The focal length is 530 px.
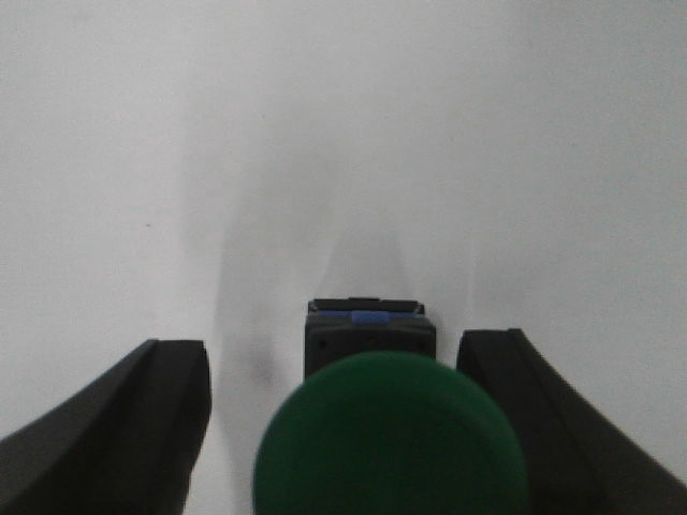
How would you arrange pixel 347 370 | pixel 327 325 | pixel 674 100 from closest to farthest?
pixel 347 370 < pixel 327 325 < pixel 674 100

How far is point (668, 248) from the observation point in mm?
153

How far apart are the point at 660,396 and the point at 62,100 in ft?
0.634

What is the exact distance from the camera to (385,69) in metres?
0.155

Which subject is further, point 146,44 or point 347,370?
point 146,44

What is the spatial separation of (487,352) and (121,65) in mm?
128

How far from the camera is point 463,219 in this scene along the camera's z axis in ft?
0.506

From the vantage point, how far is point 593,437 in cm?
7.9

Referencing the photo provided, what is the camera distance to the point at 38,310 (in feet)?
0.516

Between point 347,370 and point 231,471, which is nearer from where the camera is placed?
point 347,370

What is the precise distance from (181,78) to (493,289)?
0.110 meters

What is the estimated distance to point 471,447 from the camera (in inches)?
2.95

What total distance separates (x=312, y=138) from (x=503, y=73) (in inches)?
2.30

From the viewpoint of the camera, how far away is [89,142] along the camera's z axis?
157 mm

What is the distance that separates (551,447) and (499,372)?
22 millimetres

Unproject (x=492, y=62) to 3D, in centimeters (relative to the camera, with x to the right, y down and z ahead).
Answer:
(4.7, -5.0, 15.4)

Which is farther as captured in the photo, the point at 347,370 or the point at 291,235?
the point at 291,235

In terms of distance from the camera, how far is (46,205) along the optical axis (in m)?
0.157

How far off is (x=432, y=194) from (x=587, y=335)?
60 mm

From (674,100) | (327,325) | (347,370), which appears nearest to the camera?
(347,370)

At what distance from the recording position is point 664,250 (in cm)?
15.3

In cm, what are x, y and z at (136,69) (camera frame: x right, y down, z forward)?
(-5.7, -4.8, 15.6)

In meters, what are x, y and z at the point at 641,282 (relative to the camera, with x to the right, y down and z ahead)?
(0.089, 0.014, 0.153)
